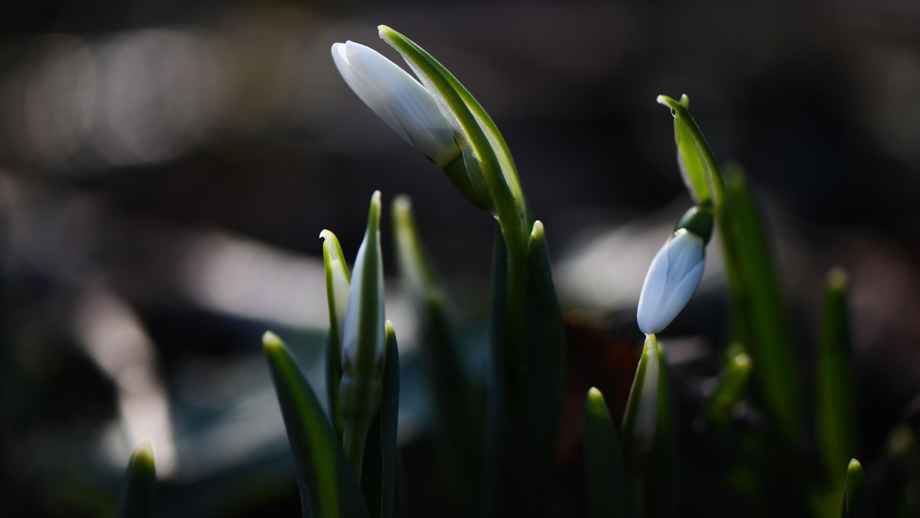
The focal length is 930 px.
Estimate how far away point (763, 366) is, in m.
0.158
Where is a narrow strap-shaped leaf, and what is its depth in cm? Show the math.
Position in the image: (751, 284)
Edges: (685, 99), (799, 441)
Size in the image = √((799 − 685)² + (441 − 99)²) = 360 px
Real size ≈ 6.1 cm
Distance from the camera = focal length × real size ÷ size in the image = 930 × 6.1 ÷ 360 = 15.8 cm
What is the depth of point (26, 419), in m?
0.208
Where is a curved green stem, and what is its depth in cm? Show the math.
Position in the image: (720, 218)
Edges: (684, 97), (749, 344)
Size in the image = √((749 − 684)² + (344 − 97)²) = 255 px
Real size ≈ 3.8 cm
Distance from the camera = focal length × real size ÷ size in the image = 930 × 3.8 ÷ 255 = 13.9 cm
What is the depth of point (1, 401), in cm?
21.1
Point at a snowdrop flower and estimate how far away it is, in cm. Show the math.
Position in the image: (398, 100)
Edges: (333, 43), (456, 157)
Size in the image = √((456 − 333)² + (157 − 43)²) = 168 px
Real size ≈ 2.2 cm
Distance from the camera = focal length × real size ÷ size in the image = 930 × 2.2 ÷ 168 = 12.2 cm
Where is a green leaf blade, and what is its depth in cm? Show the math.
Position in the image: (442, 368)
Edges: (401, 196), (475, 512)
Size in the image = √((475 − 401)² + (512 − 196)²) = 325 px
Real size ≈ 5.6 cm
Distance from the camera = focal length × real size ÷ size in the image = 930 × 5.6 ÷ 325 = 16.0 cm
